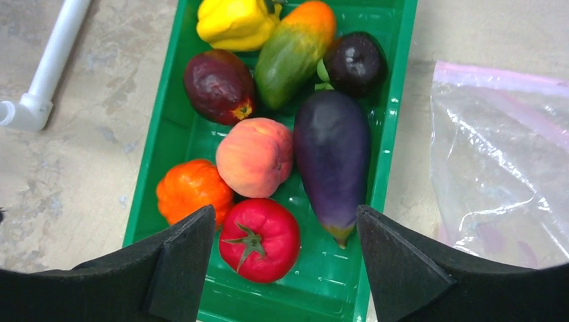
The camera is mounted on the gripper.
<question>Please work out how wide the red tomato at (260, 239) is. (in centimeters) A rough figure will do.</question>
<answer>8cm</answer>
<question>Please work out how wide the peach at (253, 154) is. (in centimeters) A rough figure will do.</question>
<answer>8cm</answer>
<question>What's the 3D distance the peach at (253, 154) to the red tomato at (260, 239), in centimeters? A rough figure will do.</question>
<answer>8cm</answer>
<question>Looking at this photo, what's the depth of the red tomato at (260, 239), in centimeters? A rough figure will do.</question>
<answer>26cm</answer>
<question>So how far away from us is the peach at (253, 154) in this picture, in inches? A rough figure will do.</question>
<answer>10in</answer>
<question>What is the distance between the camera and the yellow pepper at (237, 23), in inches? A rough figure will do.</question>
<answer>12in</answer>
